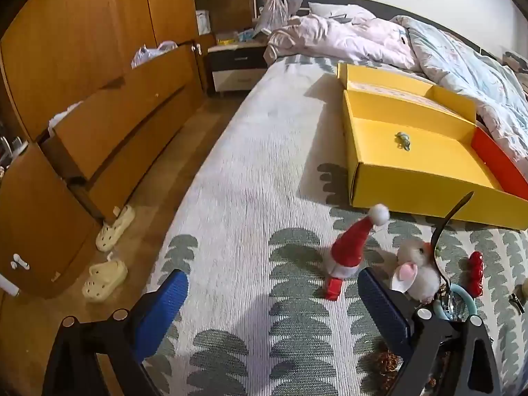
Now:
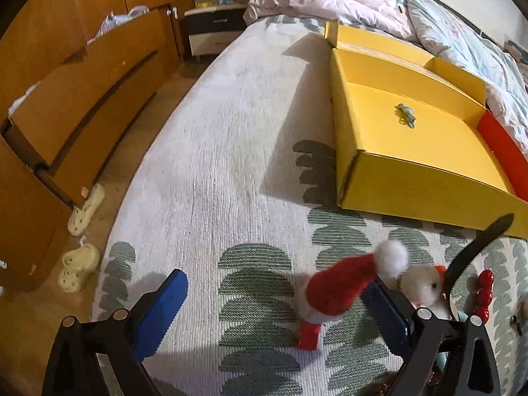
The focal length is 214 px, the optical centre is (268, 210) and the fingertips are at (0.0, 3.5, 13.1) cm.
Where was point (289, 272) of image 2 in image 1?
[318, 246]
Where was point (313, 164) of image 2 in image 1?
[332, 179]
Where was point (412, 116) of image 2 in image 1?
[407, 141]
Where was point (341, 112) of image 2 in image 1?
[349, 141]
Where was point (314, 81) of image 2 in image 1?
[330, 119]
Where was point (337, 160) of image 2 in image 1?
[348, 176]
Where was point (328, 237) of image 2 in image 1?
[344, 225]
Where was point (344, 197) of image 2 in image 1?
[353, 197]
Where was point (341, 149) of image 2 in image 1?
[350, 167]
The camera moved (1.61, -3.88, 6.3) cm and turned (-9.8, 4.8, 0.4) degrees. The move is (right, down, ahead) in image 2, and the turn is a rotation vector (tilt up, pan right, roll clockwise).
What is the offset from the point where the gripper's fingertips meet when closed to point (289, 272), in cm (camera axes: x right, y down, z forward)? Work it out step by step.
In image 1: (318, 246)
Lens distortion: small
Without the rotation = (318, 246) rotated by (9.8, -4.8, -0.4) degrees = (299, 208)
Parallax in y = 208 - 272 = -64 px
Pixels from centre = 208 - 210 = -2 px
Depth = (focal length * move down - pixels from centre * move ahead) / parallax = (214 * (-3.88) - (-2) * 6.3) / (-64) = (-830.32 - (-12.6)) / (-64) = -817.72 / (-64) = 12.8 cm
Right of the camera ~ 1.2 cm
Down from the camera ~ 3.9 cm
From the fingertips = (right, down, depth) - fingertips = (1.2, 3.9, 12.8) - (0.0, 3.5, 13.1) = (1.2, 0.4, -0.3) cm
Between the fingers? yes
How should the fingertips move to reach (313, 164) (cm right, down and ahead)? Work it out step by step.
In image 1: (332, 179)
Lens distortion: small
Without the rotation = (332, 179) rotated by (9.8, -4.8, -0.4) degrees = (315, 141)
Parallax in y = 141 - 164 = -23 px
Pixels from centre = 141 - 210 = -69 px
Depth = (focal length * move down - pixels from centre * move ahead) / parallax = (214 * (-3.88) - (-69) * 6.3) / (-23) = (-830.32 - (-434.7)) / (-23) = -395.62 / (-23) = 17.2 cm
Right of the camera = (x - centre x) * depth / focal length = (313 - 268) * 17.2 / 214 = 3.6 cm
Down from the camera = (y - centre y) * depth / focal length = (164 - 210) * 17.2 / 214 = -3.7 cm
From the fingertips = (right, down, depth) - fingertips = (3.6, -3.7, 17.2) - (0.0, 3.5, 13.1) = (3.6, -7.2, 4.1) cm
Between the fingers? no
